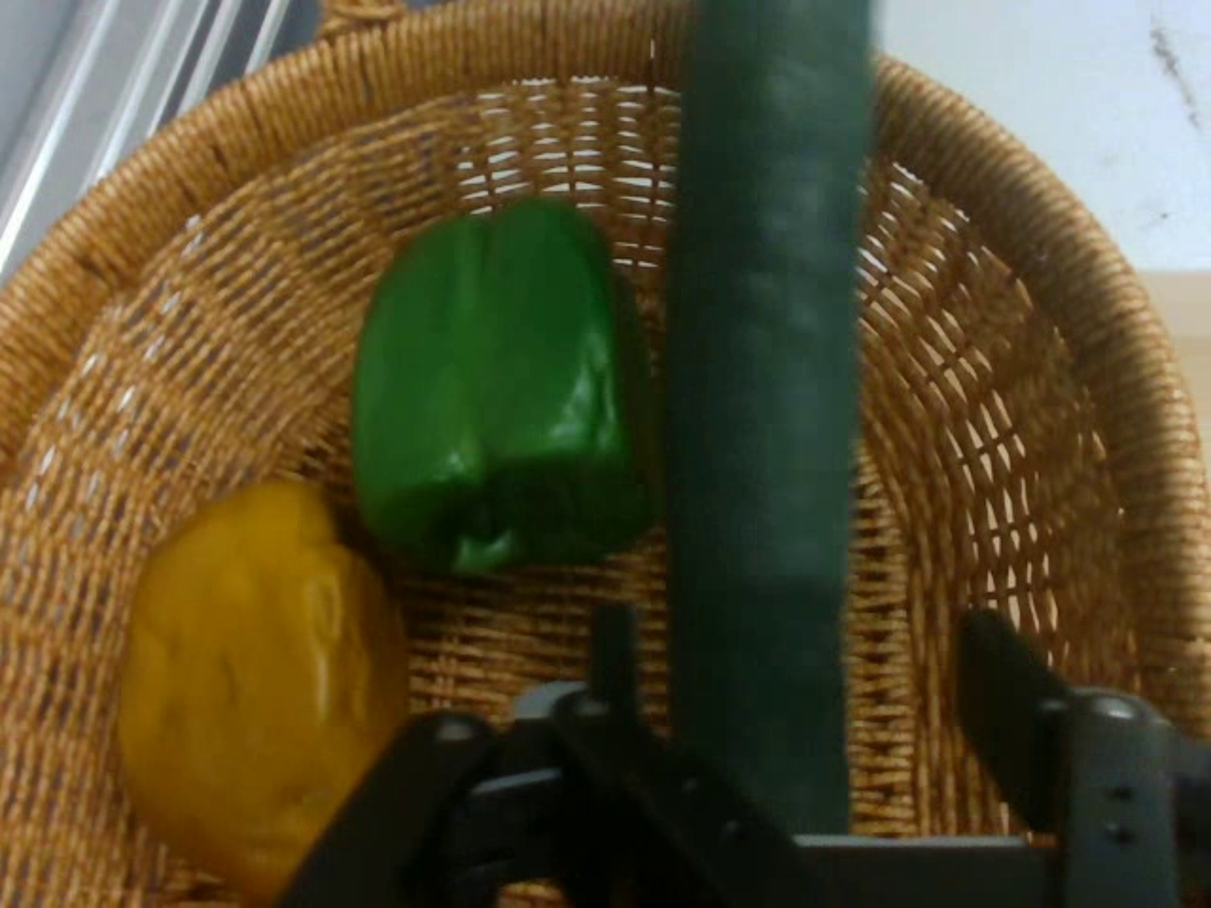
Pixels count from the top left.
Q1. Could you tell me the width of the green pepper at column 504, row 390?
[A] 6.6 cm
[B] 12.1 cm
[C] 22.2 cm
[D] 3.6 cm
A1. A

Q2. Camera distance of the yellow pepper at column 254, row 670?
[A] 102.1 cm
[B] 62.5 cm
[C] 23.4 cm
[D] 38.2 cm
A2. C

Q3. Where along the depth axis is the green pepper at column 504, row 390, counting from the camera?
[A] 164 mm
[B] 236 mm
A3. B

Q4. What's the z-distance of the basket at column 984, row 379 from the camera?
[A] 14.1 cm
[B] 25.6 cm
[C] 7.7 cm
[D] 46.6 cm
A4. B

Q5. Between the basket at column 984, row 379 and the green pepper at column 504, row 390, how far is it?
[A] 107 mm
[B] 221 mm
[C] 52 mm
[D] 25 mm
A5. A

